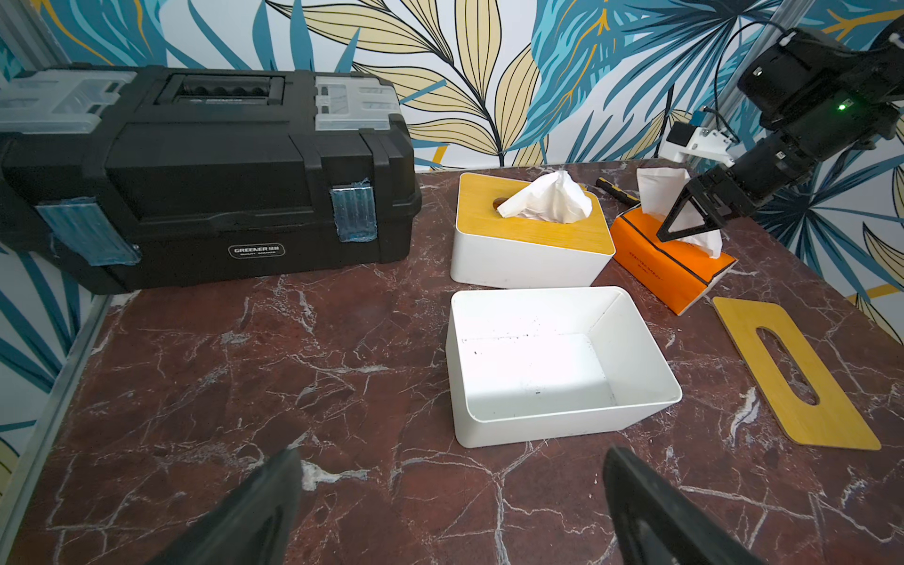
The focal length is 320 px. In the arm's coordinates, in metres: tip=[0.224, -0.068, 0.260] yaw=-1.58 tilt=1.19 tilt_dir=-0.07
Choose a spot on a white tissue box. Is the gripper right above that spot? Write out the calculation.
White tissue box: pixel (557, 361)
Where the gripper would land: (408, 535)
Gap right in the picture ~ 0.177 m
Gap up in the picture ~ 0.172 m
Picture right, in the arm's axes = (cos(yaw), sin(yaw)) = (cos(-1.58), sin(-1.58)) = (-0.009, -1.000)
Picture up, in the arm's axes = (-sin(yaw), cos(yaw)) = (1.000, -0.009)
Move = gap right * picture right + gap up * picture up = 0.177 * (-0.009, -1.000) + 0.172 * (1.000, -0.009) = (0.170, -0.179) m
Target = tip + move = (0.224, -0.068) + (0.170, -0.179) = (0.394, -0.247) m
Length of the move = sqrt(0.170**2 + (-0.179)**2) = 0.247 m
Lined up (within 0.02 m)? 0.247 >= 0.02, so no
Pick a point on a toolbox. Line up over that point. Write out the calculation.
Toolbox: pixel (177, 177)
Where the gripper would land: (408, 535)
Gap right in the picture ~ -0.251 m
Gap up in the picture ~ 0.245 m
Picture right, in the arm's axes = (cos(yaw), sin(yaw)) = (cos(-1.58), sin(-1.58)) = (-0.009, -1.000)
Picture up, in the arm's axes = (-sin(yaw), cos(yaw)) = (1.000, -0.009)
Move = gap right * picture right + gap up * picture up = -0.251 * (-0.009, -1.000) + 0.245 * (1.000, -0.009) = (0.247, 0.249) m
Target = tip + move = (0.224, -0.068) + (0.247, 0.249) = (0.471, 0.181) m
Length of the move = sqrt(0.247**2 + 0.249**2) = 0.351 m
Lined up to begin with (within 0.02 m)? 0.351 >= 0.02, so no
